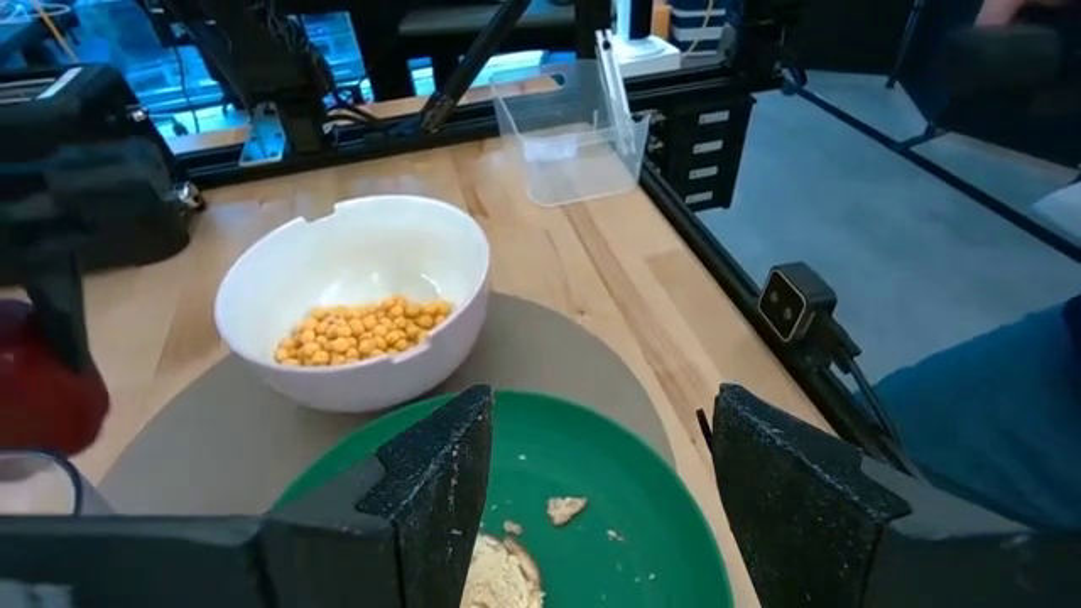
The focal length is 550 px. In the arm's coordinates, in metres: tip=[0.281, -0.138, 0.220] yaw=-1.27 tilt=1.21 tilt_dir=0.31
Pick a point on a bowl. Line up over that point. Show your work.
Bowl: at (396, 244)
Going straight down, the gripper lands: below the picture
Offset right in the picture ≈ -0.136 m
Offset up in the picture ≈ 0.301 m
Picture right, in the arm's axes = (cos(yaw), sin(yaw)) = (cos(-1.27), sin(-1.27)) = (0.296, -0.955)
Picture up, in the arm's axes = (-sin(yaw), cos(yaw)) = (0.955, 0.296)
Move = offset right × picture right + offset up × picture up = -0.136 × (0.296, -0.955) + 0.301 × (0.955, 0.296) = (0.247, 0.219) m
Target = tip + move = (0.281, -0.138) + (0.247, 0.219) = (0.528, 0.081) m
Length of the move = √(0.247² + 0.219²) = 0.330 m
Lined up before the move (within 0.02 m)? 0.330 ≥ 0.02, so no
